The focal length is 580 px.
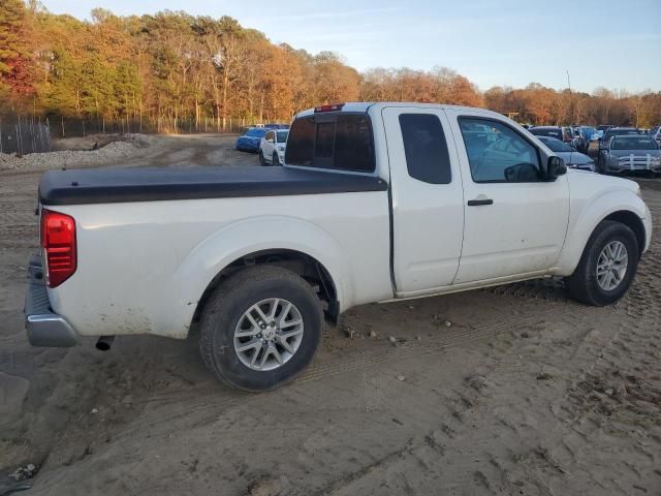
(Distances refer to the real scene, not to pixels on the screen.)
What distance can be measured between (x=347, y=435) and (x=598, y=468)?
139cm

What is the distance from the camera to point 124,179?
402 centimetres

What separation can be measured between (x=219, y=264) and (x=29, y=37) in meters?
56.8

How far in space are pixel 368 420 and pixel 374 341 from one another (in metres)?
1.36

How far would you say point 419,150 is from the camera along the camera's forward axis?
461cm

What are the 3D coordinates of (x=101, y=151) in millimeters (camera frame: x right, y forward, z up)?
(-12964, 32938, 5472)

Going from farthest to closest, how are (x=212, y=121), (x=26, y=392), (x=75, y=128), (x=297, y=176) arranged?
(x=212, y=121), (x=75, y=128), (x=297, y=176), (x=26, y=392)

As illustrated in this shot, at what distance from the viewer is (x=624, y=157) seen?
67.8 ft

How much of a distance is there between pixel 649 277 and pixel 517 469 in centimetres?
484

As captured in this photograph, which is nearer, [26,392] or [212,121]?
[26,392]

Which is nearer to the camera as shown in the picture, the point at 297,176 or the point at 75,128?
the point at 297,176

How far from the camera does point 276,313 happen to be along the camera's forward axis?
404 centimetres

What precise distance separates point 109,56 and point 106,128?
16486 millimetres

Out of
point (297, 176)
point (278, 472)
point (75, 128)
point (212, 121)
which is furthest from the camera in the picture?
point (212, 121)

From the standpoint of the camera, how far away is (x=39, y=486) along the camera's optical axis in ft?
10.1

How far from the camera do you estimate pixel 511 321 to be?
544 centimetres

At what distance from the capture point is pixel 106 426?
12.0 ft

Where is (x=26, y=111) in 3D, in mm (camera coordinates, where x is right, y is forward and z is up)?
(-25348, 48438, 11404)

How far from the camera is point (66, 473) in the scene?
3154 millimetres

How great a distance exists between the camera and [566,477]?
10.1 feet

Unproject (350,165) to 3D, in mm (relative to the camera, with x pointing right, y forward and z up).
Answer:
(167, 4832, 683)

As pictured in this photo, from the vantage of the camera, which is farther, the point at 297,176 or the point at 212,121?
the point at 212,121

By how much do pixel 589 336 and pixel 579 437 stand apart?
181 cm
